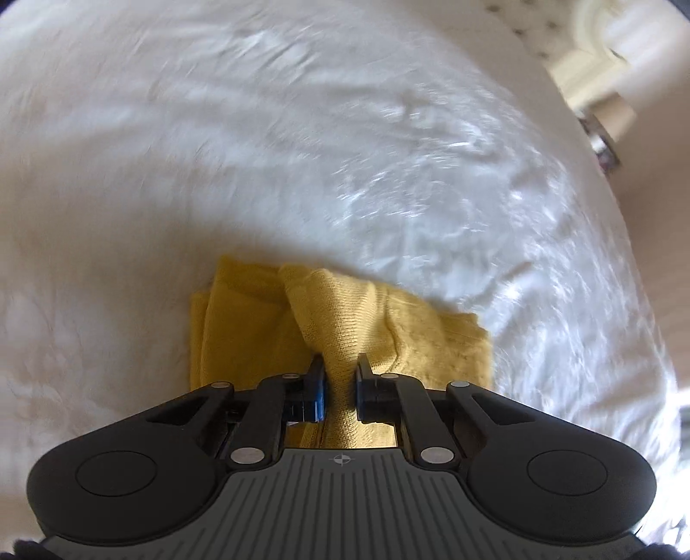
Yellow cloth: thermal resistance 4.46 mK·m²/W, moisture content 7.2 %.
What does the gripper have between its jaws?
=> It has a fold of yellow fabric between its jaws.
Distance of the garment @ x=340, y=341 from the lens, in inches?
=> 5.2 inches
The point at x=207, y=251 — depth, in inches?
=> 7.2 inches
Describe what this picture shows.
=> A black two-fingered gripper pinches a folded yellow cloth lying on a shiny, wrinkled white cover, with a blurry background at the upper right.
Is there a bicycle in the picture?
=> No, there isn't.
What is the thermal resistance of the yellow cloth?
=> The yellow cloth's thermal resistance is 4.46 mK·m²/W.
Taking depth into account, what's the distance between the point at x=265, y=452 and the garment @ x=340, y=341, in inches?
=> 2.9 inches
